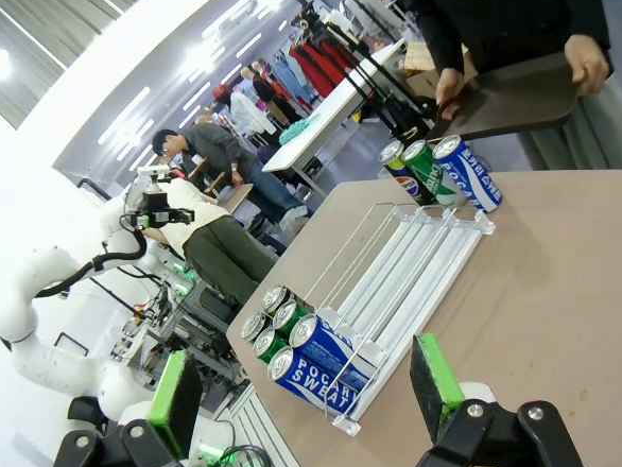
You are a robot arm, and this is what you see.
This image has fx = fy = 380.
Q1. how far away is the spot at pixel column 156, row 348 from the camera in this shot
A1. 3247 mm from the camera.

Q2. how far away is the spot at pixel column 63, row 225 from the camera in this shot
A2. 3412 mm from the camera.

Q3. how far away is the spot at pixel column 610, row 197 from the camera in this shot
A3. 395 mm from the camera.

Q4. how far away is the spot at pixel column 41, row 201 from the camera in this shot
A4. 3301 mm from the camera.

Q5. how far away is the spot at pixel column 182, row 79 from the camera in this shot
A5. 4245 mm from the camera.

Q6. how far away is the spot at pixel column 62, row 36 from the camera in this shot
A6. 3438 mm from the camera.

